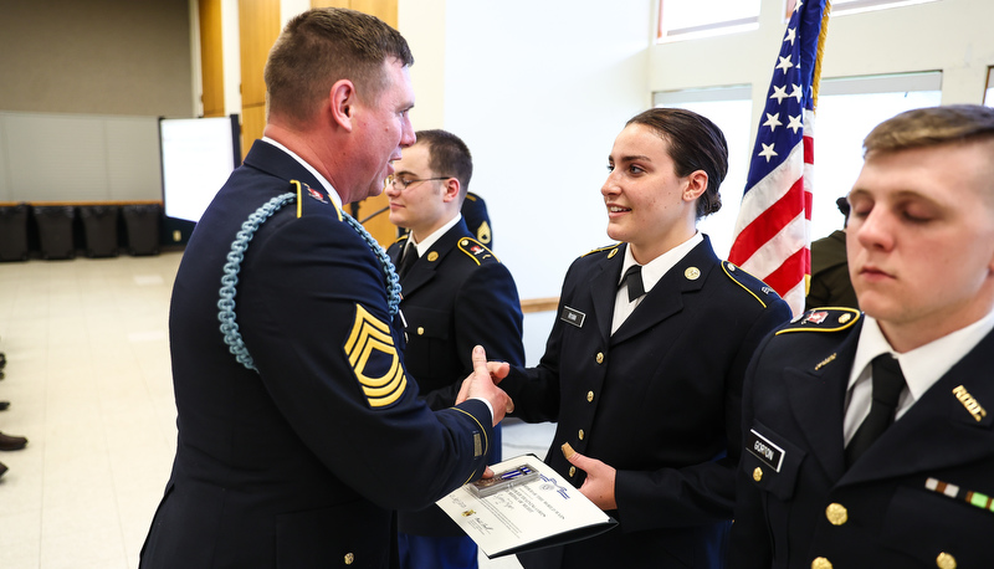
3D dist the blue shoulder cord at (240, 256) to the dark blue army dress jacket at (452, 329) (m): 0.77
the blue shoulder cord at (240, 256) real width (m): 0.18
